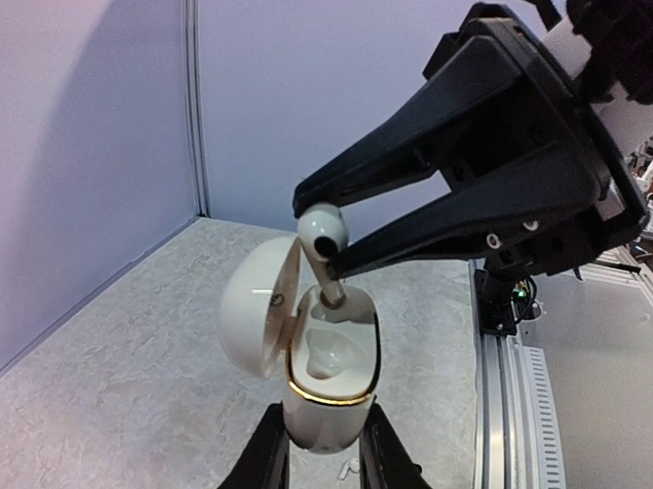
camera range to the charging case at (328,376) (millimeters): 75
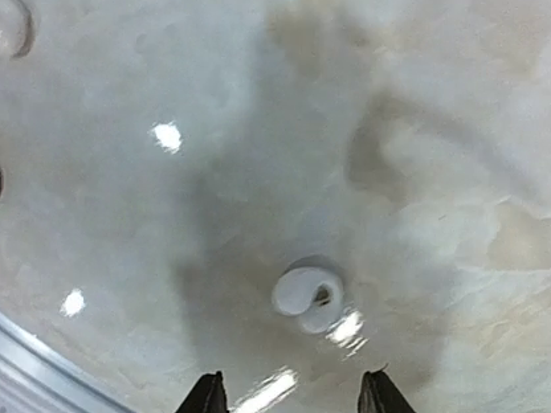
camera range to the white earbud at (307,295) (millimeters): 172
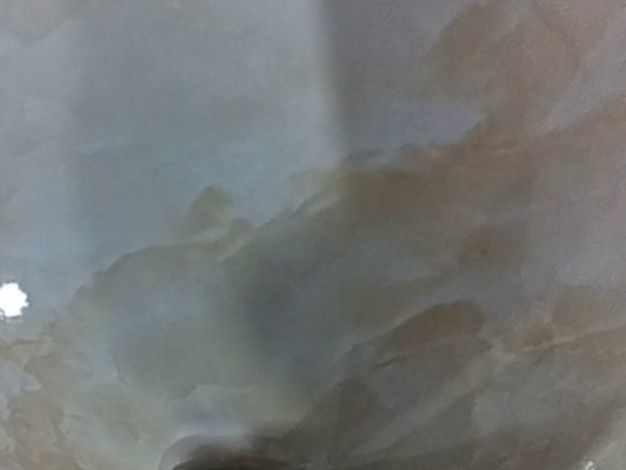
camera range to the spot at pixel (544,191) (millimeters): 68
